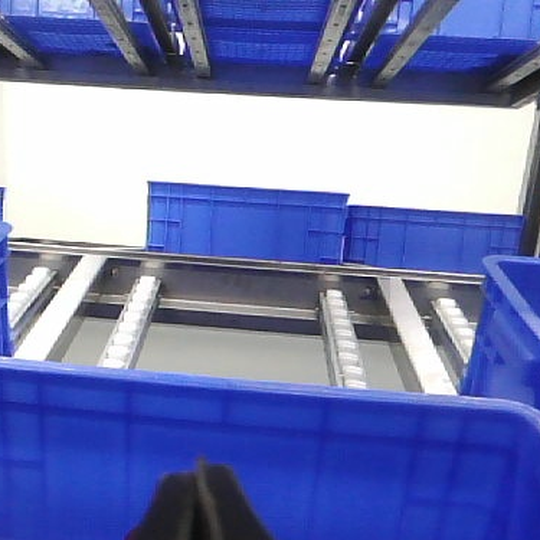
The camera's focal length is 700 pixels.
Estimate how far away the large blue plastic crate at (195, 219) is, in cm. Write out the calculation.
True span ≈ 39.6 cm
Opposite edges: (149, 216), (343, 229)
Span in the image = √((343 − 149)² + (229 − 216)²) = 194 px
Distance = focal length × true span ÷ span in the image = 700 × 39.6 ÷ 194 = 142.9 cm
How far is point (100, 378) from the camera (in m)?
0.49
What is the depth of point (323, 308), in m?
1.06
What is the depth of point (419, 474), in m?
0.49
